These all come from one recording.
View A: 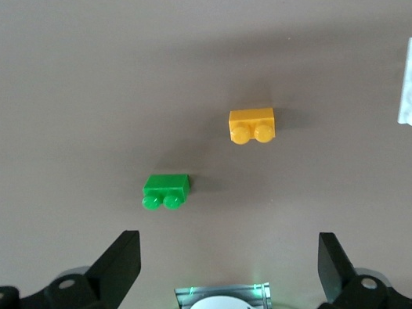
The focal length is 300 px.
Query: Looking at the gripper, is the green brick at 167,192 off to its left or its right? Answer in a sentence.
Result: From the hand's current position, the green brick at 167,192 is to the left.
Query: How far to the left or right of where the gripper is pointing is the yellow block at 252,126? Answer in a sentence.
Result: The left/right displacement of the yellow block at 252,126 relative to the tool tip is 13 mm right.
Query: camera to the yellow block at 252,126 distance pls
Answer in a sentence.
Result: The distance between the lens and the yellow block at 252,126 is 414 mm.
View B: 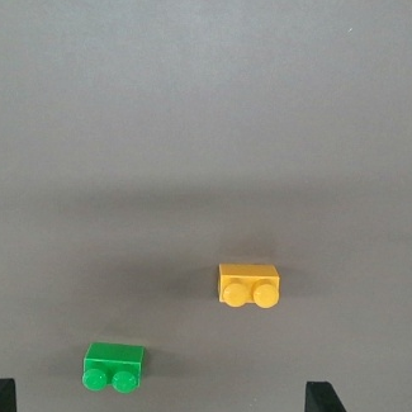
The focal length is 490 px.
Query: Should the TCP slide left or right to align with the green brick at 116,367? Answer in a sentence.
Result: With the gripper as reference, the green brick at 116,367 sits to the left.
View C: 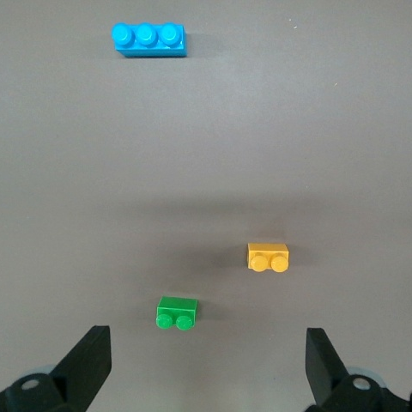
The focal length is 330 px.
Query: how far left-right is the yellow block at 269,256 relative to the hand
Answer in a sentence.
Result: The arm's lateral step to align the jaws with the yellow block at 269,256 is 69 mm right.
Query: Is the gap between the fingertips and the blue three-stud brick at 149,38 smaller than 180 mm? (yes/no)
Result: No.
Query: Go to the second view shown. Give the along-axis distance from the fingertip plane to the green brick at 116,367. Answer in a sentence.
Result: Counting only the direction the gripper points, the green brick at 116,367 is ahead of the jaw tips by 365 mm.
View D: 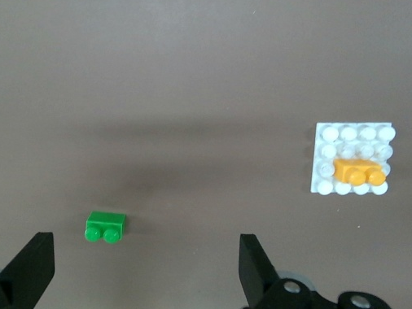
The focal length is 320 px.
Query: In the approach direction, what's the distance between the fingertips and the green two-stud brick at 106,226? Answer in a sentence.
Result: In the gripper's forward direction, the gap from the tips to the green two-stud brick at 106,226 measures 366 mm.
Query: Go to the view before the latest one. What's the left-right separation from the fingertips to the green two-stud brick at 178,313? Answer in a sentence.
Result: The arm's lateral step to align the jaws with the green two-stud brick at 178,313 is 76 mm left.
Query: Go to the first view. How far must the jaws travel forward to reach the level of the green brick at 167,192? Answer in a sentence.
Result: The axial distance from the jaws to the green brick at 167,192 is 296 mm.
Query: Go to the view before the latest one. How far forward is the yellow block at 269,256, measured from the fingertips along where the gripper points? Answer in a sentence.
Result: Depth-wise, along the approach, the yellow block at 269,256 lies in front of the fingers by 354 mm.
